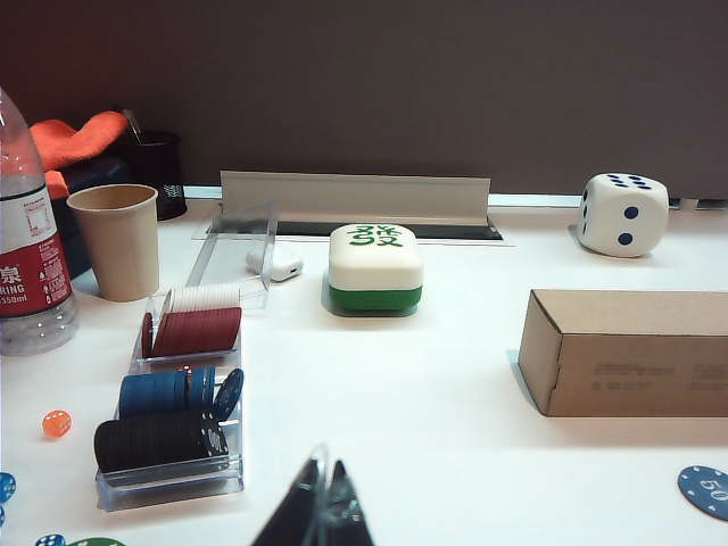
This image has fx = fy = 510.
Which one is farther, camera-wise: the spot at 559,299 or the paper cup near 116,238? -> the paper cup near 116,238
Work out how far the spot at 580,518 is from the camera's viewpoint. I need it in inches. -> 11.2 in
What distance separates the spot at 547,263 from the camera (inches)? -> 23.3 in
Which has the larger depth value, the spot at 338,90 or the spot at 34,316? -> the spot at 338,90
